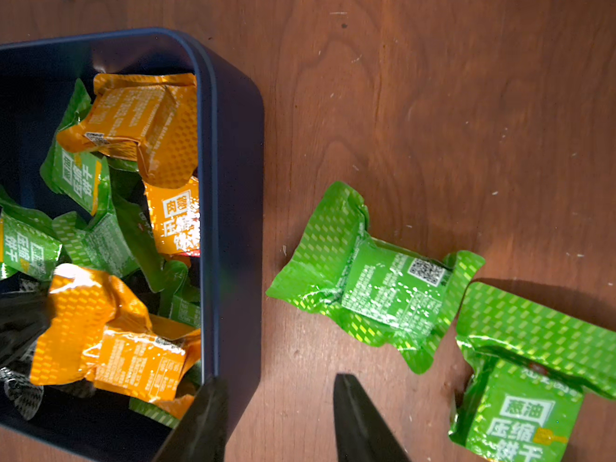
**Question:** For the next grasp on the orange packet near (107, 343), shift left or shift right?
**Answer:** Left

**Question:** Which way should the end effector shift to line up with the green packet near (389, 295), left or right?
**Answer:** Right

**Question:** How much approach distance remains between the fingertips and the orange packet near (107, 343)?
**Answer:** Around 5.6 centimeters

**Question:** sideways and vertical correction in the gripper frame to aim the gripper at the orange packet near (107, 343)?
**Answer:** 9.5 centimeters left; 3.9 centimeters down

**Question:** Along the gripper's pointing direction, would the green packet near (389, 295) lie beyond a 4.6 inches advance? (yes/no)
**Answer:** No

